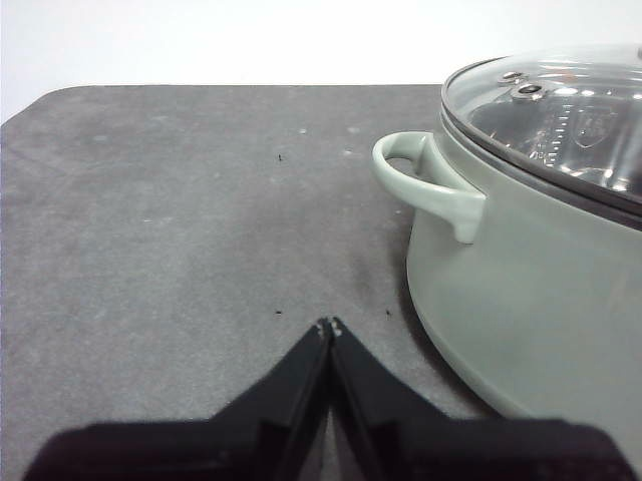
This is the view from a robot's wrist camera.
(1) Estimate depth: the surface at (x=518, y=414). (Unit: centimetres)
Solution: 21 centimetres
(2) More than 10 centimetres between the camera and the surface at (x=437, y=340)?
Solution: Yes
(3) Estimate depth: the surface at (x=264, y=346). (Unit: centimetres)
Solution: 28 centimetres
